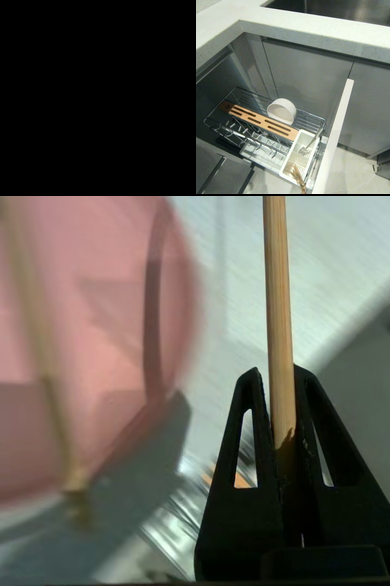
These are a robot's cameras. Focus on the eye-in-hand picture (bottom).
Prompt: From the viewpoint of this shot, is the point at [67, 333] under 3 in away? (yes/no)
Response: no

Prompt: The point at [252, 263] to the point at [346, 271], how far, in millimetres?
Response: 78 mm

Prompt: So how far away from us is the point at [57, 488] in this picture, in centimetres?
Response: 17.2 cm

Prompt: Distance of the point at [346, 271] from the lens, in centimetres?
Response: 25.6 cm

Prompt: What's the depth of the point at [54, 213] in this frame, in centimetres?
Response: 20.9 cm

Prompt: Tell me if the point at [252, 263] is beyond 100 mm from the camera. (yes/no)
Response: yes

